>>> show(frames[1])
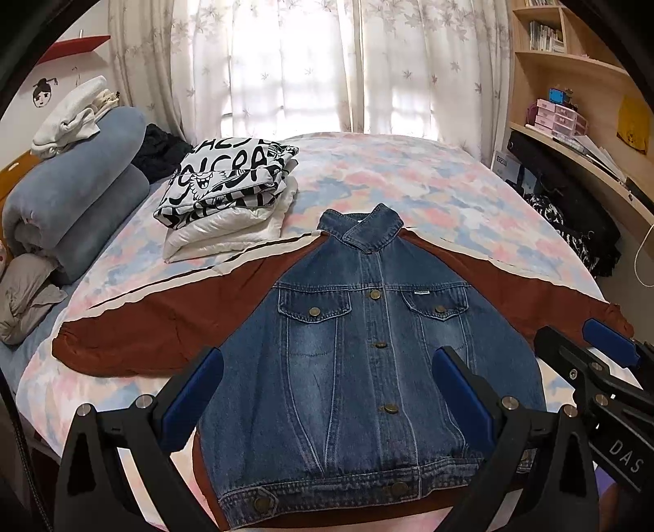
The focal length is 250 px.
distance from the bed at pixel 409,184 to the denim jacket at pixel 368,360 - 23.8 in
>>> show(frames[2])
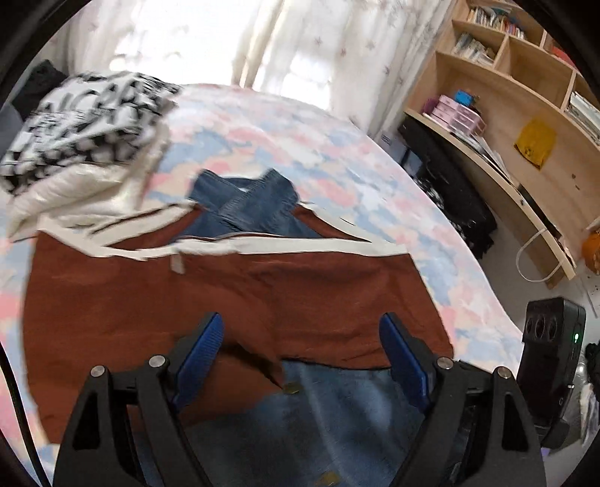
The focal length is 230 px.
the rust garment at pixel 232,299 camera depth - 8.0 in
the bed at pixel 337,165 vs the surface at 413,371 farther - The bed at pixel 337,165
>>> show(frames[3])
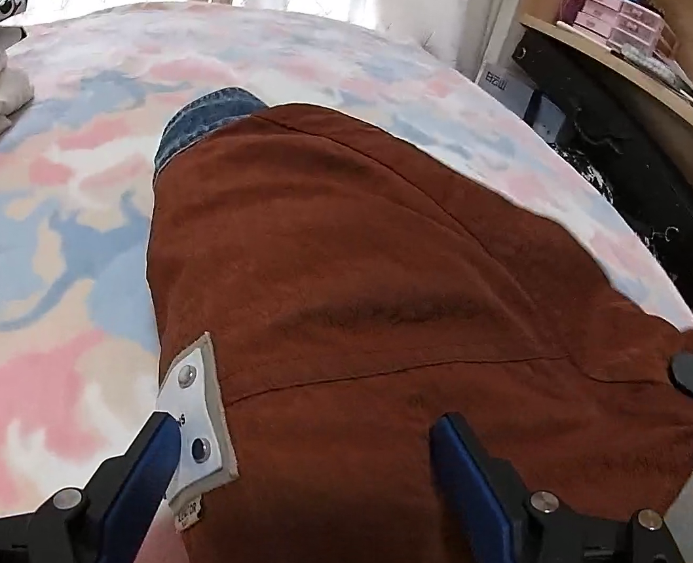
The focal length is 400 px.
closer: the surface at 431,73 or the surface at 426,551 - The surface at 426,551
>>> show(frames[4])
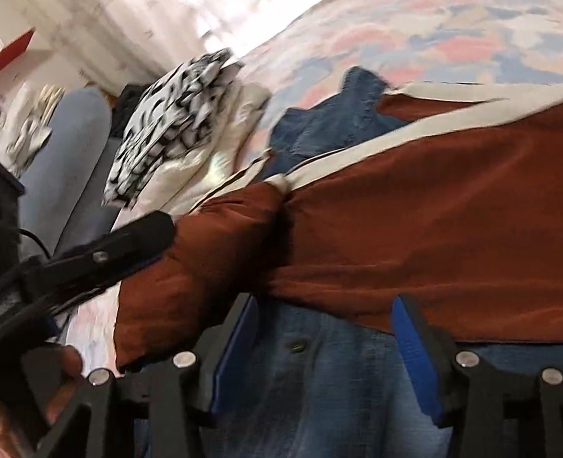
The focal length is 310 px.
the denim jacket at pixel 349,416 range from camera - 6.6 in
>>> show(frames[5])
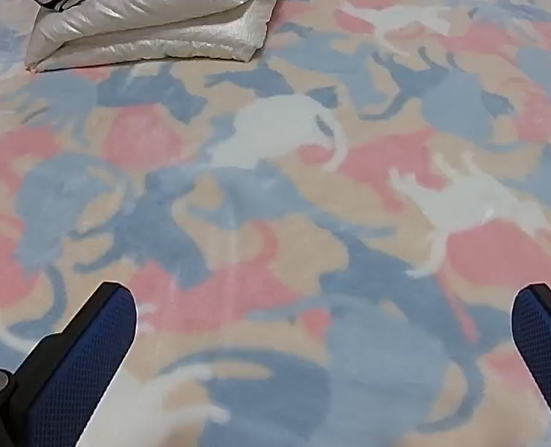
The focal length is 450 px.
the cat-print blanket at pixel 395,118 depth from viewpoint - 14.7 in
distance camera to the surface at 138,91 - 16.6 in
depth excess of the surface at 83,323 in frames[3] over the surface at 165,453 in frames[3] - 3.8 in
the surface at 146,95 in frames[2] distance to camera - 9.1 in
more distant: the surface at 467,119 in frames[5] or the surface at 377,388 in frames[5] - The surface at 467,119 in frames[5]
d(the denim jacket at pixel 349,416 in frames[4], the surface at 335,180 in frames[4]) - 7.9 in
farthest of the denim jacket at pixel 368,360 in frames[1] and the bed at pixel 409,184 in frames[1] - The bed
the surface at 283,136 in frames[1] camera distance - 50.7 in
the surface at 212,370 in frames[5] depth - 9.8 in
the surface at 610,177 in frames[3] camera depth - 31.0 in
